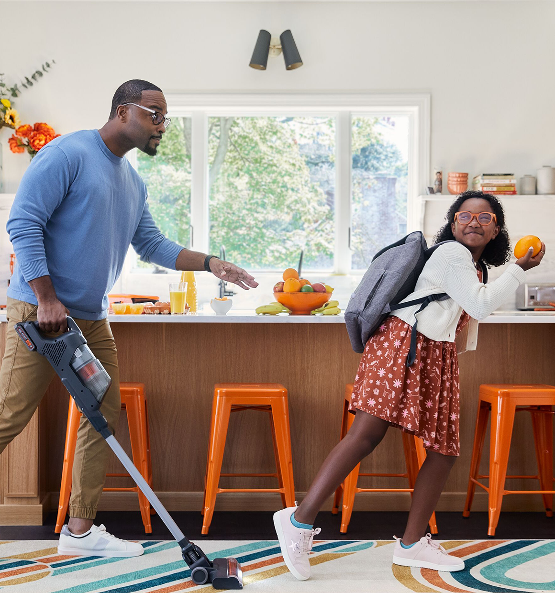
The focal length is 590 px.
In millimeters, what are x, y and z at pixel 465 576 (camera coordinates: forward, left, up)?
(1916, -615, -913)

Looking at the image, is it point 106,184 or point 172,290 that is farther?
point 172,290

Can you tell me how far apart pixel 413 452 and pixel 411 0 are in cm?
322

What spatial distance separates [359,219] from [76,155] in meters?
2.90

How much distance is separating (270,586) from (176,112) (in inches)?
135

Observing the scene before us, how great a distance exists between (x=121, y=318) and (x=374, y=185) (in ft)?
8.76

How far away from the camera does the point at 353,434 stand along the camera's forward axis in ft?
6.15

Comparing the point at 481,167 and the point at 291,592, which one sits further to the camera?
the point at 481,167

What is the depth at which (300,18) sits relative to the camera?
4125mm

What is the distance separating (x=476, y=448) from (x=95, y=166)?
1876 mm

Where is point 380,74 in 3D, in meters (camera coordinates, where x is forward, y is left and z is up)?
(4.17, -0.73, 1.58)

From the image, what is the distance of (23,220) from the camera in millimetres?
1740

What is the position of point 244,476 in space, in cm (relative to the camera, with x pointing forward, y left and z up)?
(252, 14, -77)

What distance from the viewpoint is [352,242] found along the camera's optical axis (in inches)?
175

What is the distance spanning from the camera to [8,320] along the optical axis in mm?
1877

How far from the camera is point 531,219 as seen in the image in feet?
13.4

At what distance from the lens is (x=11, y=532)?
90.4 inches

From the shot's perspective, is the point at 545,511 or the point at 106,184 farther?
the point at 545,511

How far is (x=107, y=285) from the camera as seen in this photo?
1992 mm

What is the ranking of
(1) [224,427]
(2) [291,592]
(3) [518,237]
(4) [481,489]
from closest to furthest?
(2) [291,592] → (1) [224,427] → (4) [481,489] → (3) [518,237]

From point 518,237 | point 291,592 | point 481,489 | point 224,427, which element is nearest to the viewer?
point 291,592

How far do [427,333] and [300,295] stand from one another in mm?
755

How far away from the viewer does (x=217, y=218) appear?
4.45m
